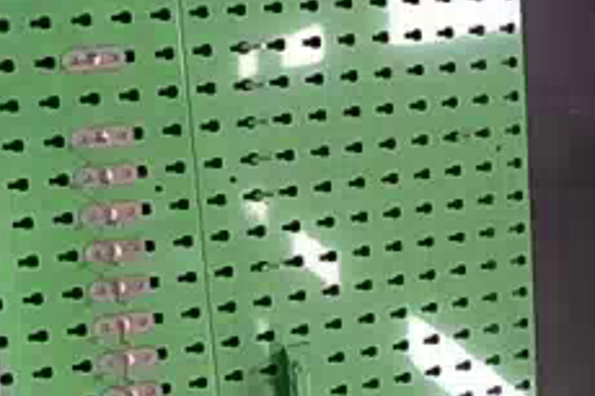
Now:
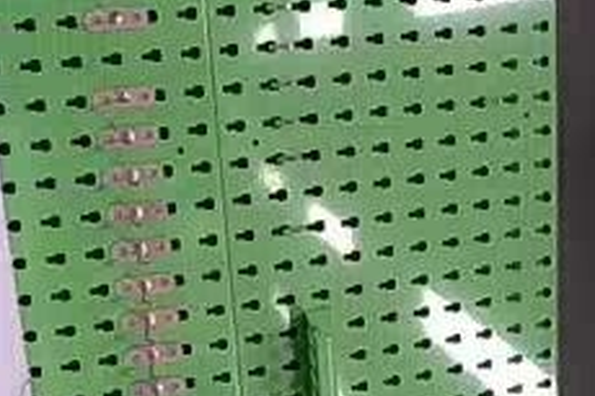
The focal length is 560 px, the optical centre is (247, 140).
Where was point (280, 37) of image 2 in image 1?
[256, 75]
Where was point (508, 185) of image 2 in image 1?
[483, 216]
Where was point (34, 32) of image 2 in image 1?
[13, 73]
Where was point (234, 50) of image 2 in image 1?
[211, 89]
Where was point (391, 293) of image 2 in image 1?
[371, 326]
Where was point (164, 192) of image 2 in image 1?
[142, 230]
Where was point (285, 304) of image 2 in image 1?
[265, 340]
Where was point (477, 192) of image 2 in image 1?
[452, 225]
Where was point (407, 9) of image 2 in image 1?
[380, 47]
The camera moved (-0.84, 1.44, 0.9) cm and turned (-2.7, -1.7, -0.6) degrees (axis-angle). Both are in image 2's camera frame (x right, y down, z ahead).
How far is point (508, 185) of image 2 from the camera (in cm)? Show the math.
Same point in image 1: (483, 216)
Lens distortion: small
With the camera's turn undone = (483, 216) rotated by (2.7, 1.7, 0.6) degrees = (501, 193)
Disparity in y = 193 − 185 = 8 px, too small to triangulate
Depth by eye ≈ 81.0 cm
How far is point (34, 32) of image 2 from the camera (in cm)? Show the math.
Same point in image 1: (13, 73)
Lens distortion: small
With the camera's turn undone = (13, 73) rotated by (2.7, 1.7, 0.6) degrees = (32, 45)
Disparity in y = 45 − 32 = 13 px
Pixels from centre = 45 − 140 = -95 px
Depth = (focal length × move down − pixels from centre × move ahead) / disparity = (560 × 1.44 − (-95) × 0.9) / 13 = (806.4 − (-85.5)) / 13 = 891.9 / 13 = 68.6 cm
